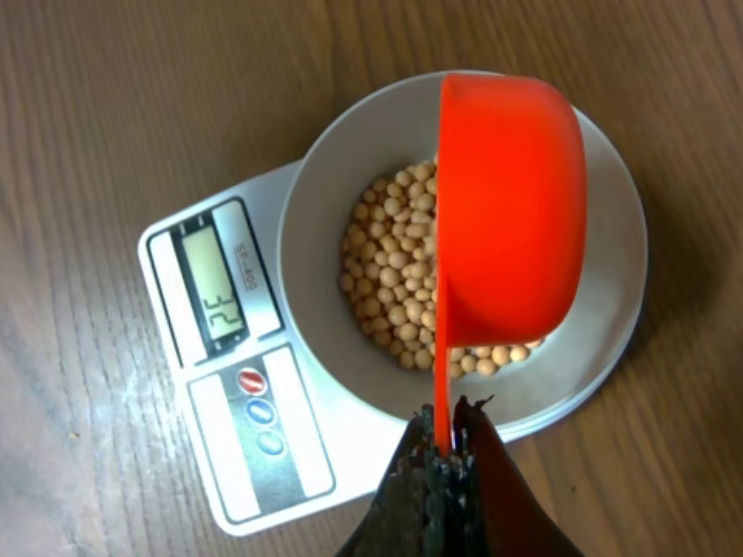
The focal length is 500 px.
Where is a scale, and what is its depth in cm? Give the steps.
Location: (293, 443)
Edges: (203, 199), (324, 508)
Apparent span = √((324 - 203)² + (508 - 199)²) = 332 px
Physical span ≈ 15.1 cm
Depth = focal length · physical span / apparent span = 500 · 15.1 / 332 = 22.7 cm
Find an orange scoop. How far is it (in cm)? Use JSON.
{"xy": [513, 170], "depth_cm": 9.5}
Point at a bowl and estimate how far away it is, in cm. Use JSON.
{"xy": [380, 138], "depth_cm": 18.1}
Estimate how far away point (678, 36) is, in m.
0.251
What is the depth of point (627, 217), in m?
0.161
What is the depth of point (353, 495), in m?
0.215
